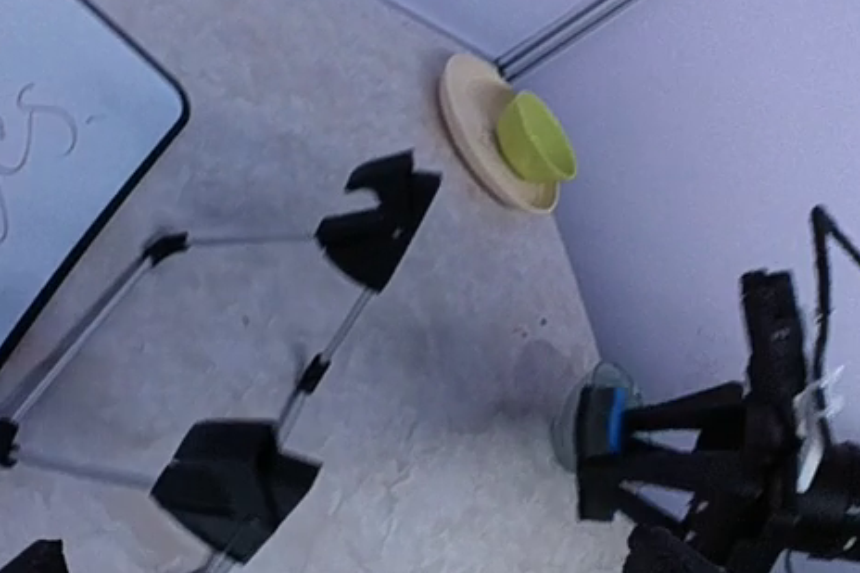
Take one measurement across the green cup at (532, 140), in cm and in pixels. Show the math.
Physical span ≈ 9.6 cm
Edge pixels: (512, 100), (552, 180)
Span in the image = √((552 − 512)² + (180 − 100)²) = 89 px
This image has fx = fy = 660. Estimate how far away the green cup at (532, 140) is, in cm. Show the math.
Distance from the camera = focal length × physical span / span in the image = 660 × 9.6 / 89 = 71.2 cm
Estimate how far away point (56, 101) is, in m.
0.338
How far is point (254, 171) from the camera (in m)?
0.431
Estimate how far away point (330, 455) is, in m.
0.375
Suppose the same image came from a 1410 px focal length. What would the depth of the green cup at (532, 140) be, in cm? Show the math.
Distance from the camera = focal length × physical span / span in the image = 1410 × 9.6 / 89 = 152.1 cm
